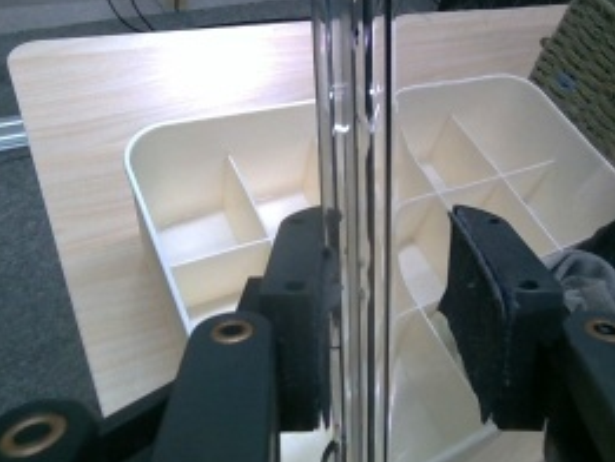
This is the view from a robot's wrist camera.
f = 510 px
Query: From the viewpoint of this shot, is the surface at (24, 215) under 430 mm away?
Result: no
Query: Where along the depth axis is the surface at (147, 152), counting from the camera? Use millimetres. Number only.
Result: 264
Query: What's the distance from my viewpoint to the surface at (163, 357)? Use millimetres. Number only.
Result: 273
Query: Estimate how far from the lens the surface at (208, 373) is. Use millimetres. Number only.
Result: 63
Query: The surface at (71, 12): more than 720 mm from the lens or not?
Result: yes
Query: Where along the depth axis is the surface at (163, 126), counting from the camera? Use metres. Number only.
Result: 0.262
